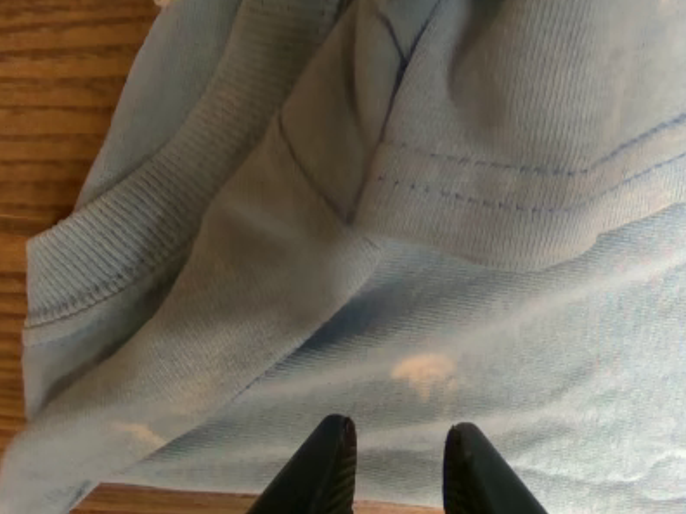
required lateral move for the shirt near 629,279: right
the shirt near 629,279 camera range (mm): 127
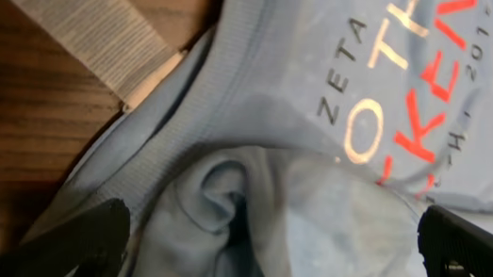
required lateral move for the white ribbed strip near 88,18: left
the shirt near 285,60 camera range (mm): 148
